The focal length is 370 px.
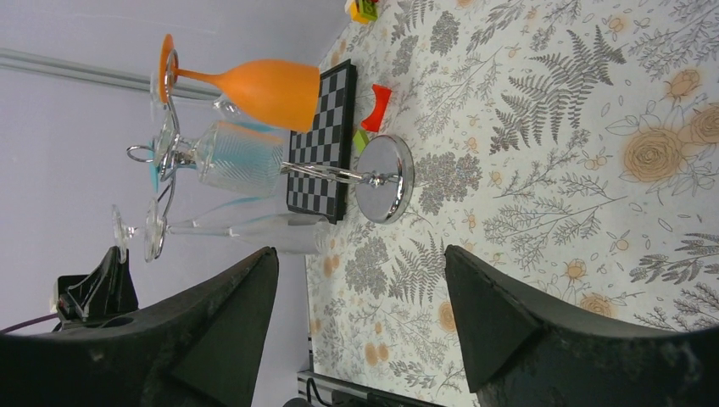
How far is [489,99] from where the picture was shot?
436 mm

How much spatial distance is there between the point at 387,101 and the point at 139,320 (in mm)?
585

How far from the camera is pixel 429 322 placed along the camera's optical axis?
51.2 cm

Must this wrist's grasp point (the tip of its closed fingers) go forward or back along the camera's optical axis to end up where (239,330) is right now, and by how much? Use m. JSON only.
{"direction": "back", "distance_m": 0.044}

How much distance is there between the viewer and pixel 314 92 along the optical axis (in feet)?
1.415

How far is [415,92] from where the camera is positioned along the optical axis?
557 millimetres

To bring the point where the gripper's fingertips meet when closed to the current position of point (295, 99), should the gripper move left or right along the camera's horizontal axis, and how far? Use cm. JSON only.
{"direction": "left", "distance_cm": 7.8}

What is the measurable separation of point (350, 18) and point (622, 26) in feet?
1.808

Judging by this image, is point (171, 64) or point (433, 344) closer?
point (171, 64)

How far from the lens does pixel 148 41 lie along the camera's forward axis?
0.771 metres

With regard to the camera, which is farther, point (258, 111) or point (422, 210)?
point (422, 210)

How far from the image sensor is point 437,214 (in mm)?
507

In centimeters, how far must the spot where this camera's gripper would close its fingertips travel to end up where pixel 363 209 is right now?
48.6

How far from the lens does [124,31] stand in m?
0.736

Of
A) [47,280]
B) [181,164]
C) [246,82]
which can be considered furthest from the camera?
[47,280]

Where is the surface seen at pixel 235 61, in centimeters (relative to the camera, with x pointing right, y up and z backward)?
(-30.3, 34.7, -86.6)

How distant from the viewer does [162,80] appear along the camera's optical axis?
14.98 inches

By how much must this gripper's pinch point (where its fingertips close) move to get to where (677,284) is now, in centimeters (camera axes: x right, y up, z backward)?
(24.1, -4.1, -12.8)

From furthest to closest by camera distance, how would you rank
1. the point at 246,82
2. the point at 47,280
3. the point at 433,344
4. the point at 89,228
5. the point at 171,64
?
1. the point at 89,228
2. the point at 47,280
3. the point at 433,344
4. the point at 246,82
5. the point at 171,64

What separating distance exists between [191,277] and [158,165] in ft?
1.597

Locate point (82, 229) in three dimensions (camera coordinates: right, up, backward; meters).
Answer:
(-0.592, -0.046, -0.766)

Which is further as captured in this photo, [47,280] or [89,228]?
[89,228]

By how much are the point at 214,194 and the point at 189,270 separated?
7.71 inches

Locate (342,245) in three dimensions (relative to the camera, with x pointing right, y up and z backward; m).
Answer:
(-0.042, -0.076, -0.737)

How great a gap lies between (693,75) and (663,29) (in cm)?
4.7

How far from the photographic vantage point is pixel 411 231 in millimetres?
552

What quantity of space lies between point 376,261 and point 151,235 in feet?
1.161
